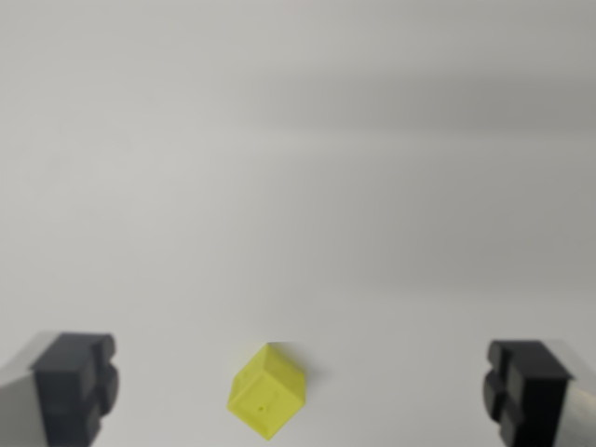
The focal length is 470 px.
Input: Tell me how wide the yellow cube is.
Output: about 8.4 cm
Input: What is the depth value of the yellow cube?
Output: about 45.1 cm
